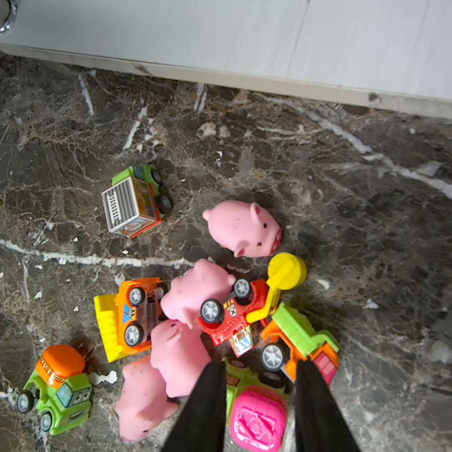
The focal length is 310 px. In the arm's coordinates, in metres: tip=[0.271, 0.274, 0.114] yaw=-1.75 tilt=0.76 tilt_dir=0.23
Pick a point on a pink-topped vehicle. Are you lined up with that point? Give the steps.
Pink-topped vehicle: at (257, 420)
Going straight down, the gripper lands at: (308, 329)
Gap right in the image ~ -0.025 m
Gap up in the image ~ -0.041 m
Image right, in the arm's axes = (cos(yaw), sin(yaw)) = (cos(-1.75), sin(-1.75)) = (-0.178, -0.984)
Image up, in the arm's axes = (-sin(yaw), cos(yaw)) = (0.984, -0.178)
Move = gap right * image right + gap up * image up = -0.025 * (-0.178, -0.984) + (-0.041) * (0.984, -0.178) = (-0.036, 0.032) m
Target = tip + move = (0.271, 0.274) + (-0.036, 0.032) = (0.235, 0.306) m
Distance to move = sqrt((-0.036)**2 + 0.032**2) = 0.048 m
Lined up (within 0.02 m)? 0.048 >= 0.02, so no
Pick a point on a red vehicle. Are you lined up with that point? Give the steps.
Red vehicle: at (234, 318)
Going straight down, the gripper lands at: (308, 329)
Gap right in the image ~ -0.041 m
Gap up in the image ~ 0.004 m
Image right, in the arm's axes = (cos(yaw), sin(yaw)) = (cos(-1.75), sin(-1.75)) = (-0.178, -0.984)
Image up, in the arm's axes = (-sin(yaw), cos(yaw)) = (0.984, -0.178)
Move = gap right * image right + gap up * image up = -0.041 * (-0.178, -0.984) + 0.004 * (0.984, -0.178) = (0.011, 0.040) m
Target = tip + move = (0.271, 0.274) + (0.011, 0.040) = (0.282, 0.314) m
Distance to move = sqrt(0.011**2 + 0.040**2) = 0.041 m
Lined up (within 0.02 m)? 0.041 >= 0.02, so no
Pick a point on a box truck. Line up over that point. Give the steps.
Box truck: at (131, 199)
Going straight down, the gripper lands at: (308, 329)
Gap right in the image ~ -0.113 m
Gap up in the image ~ 0.071 m
Image right, in the arm's axes = (cos(yaw), sin(yaw)) = (cos(-1.75), sin(-1.75)) = (-0.178, -0.984)
Image up, in the arm's axes = (-sin(yaw), cos(yaw)) = (0.984, -0.178)
Move = gap right * image right + gap up * image up = -0.113 * (-0.178, -0.984) + 0.071 * (0.984, -0.178) = (0.090, 0.099) m
Target = tip + move = (0.271, 0.274) + (0.090, 0.099) = (0.361, 0.373) m
Distance to move = sqrt(0.090**2 + 0.099**2) = 0.134 m
Lined up before the move (within 0.02 m)? 0.134 >= 0.02, so no
